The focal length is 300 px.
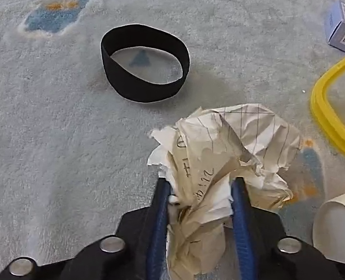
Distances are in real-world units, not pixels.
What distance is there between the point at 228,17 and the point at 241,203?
0.195m

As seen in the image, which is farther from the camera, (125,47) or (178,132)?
(125,47)

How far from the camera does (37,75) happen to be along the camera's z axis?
0.605ft

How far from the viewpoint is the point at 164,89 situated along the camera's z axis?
176 mm

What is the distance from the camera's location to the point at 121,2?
23.5 cm

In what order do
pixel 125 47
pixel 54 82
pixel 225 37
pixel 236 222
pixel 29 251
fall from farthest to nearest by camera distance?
pixel 225 37 → pixel 125 47 → pixel 54 82 → pixel 29 251 → pixel 236 222

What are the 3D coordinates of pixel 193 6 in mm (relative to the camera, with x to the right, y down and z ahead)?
(17, -118, 246)

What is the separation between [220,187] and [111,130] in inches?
3.05

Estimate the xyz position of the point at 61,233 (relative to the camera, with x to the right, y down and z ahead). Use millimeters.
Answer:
(-56, 47, 137)

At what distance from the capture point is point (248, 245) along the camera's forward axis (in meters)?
0.082

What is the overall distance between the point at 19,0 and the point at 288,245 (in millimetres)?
275

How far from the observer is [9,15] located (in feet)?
0.696

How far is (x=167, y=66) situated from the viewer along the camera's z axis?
0.204 metres

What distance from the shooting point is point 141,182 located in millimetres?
158

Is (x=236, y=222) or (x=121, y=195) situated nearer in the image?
(x=236, y=222)

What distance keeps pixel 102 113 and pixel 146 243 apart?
0.109m

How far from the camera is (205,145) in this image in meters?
0.130

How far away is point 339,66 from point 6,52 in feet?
0.792

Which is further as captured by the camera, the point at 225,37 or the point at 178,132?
the point at 225,37

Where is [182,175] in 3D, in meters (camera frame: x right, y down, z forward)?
(0.004, 0.015, 0.123)

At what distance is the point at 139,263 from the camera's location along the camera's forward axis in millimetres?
77

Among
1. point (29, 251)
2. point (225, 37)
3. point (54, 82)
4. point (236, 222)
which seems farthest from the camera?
point (225, 37)

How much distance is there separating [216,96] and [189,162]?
0.083 m
